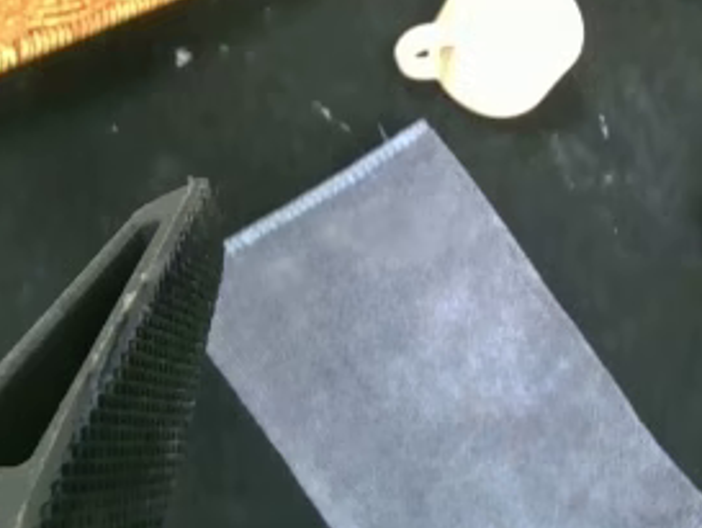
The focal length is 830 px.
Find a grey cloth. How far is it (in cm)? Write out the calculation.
Location: (507, 500)
Opposite edges: (322, 514), (575, 329)
Span in pixels = √((575 - 322)² + (514 - 329)²) = 313 px
Real span ≈ 11.2 cm
Distance = focal length · real span / span in pixels = 830 · 11.2 / 313 = 29.7 cm
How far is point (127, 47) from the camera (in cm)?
29.9
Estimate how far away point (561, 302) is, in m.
0.32
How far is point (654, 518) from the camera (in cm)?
28.6
